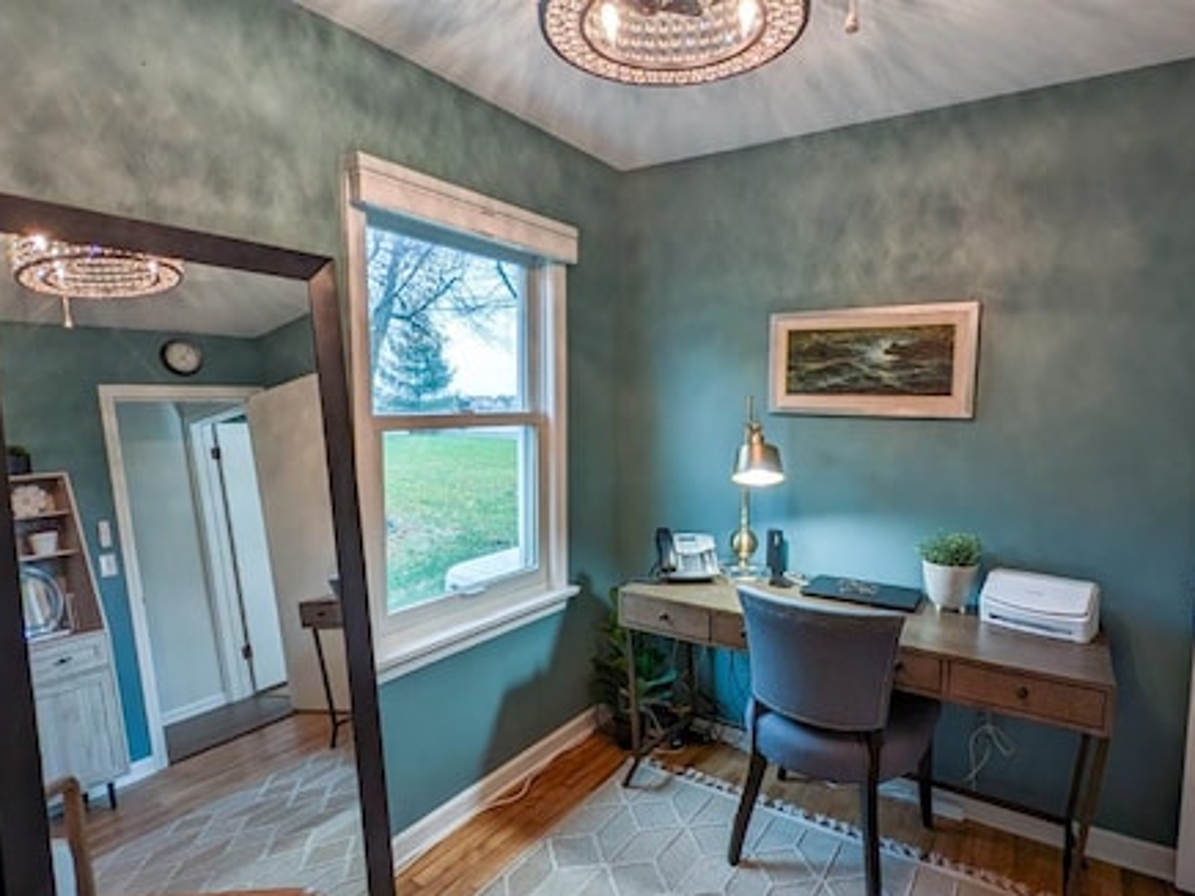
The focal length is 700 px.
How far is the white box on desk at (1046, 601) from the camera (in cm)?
208.6
